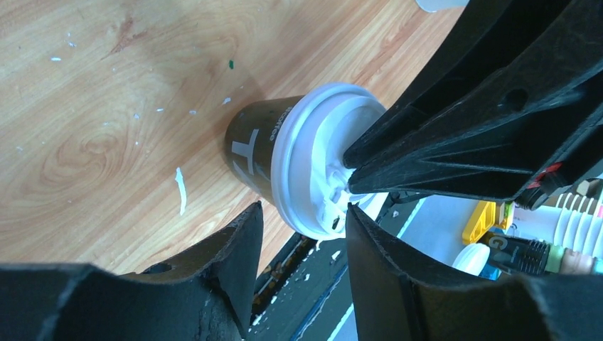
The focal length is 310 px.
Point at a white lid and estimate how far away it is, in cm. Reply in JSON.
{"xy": [471, 258], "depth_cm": 55.9}
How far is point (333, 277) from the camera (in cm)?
34.8
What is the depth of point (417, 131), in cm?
13.1
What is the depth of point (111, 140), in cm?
17.8
